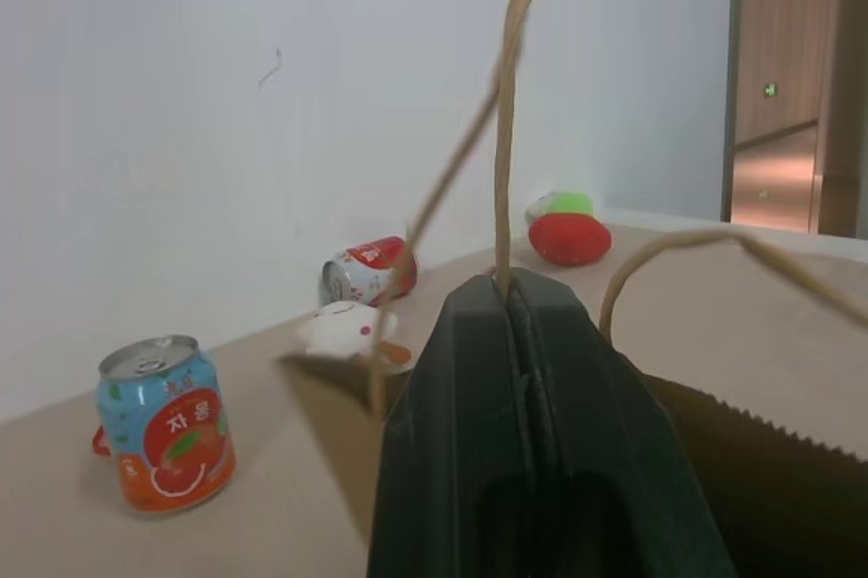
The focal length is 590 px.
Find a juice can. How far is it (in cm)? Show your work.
Position in the image: (163, 423)
Endpoints: (140, 340), (179, 509)
Size in the image = √((179 - 140)² + (509 - 340)²) = 173 px
True size ≈ 10.1 cm
Distance from the camera = focal length × true size / size in the image = 590 × 10.1 / 173 = 34.4 cm
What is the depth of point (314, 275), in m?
0.642
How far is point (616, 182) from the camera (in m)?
0.950
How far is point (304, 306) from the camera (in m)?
0.638
